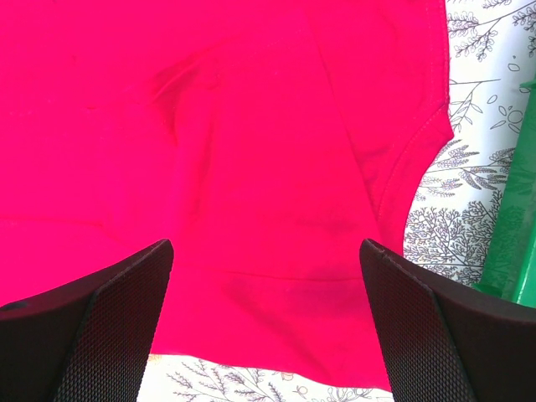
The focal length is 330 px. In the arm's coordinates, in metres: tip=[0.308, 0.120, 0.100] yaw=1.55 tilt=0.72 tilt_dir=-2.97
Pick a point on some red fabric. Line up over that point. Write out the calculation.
Red fabric: at (287, 136)
Going straight down, the gripper lands at: (287, 211)
Error right in the picture ≈ -0.001 m
Error up in the picture ≈ 0.052 m
Picture right, in the arm's axes = (cos(yaw), sin(yaw)) = (cos(1.55), sin(1.55)) = (0.021, 1.000)
Picture up, in the arm's axes = (-sin(yaw), cos(yaw)) = (-1.000, 0.021)
Move = error right · picture right + error up · picture up = -0.001 · (0.021, 1.000) + 0.052 · (-1.000, 0.021) = (-0.052, 0.000) m
New position = tip + move = (0.308, 0.120) + (-0.052, 0.000) = (0.256, 0.120) m
Distance to move = √((-0.052)² + 0.000²) = 0.052 m
Lined up before the move (within 0.02 m)? 0.052 ≥ 0.02, so no
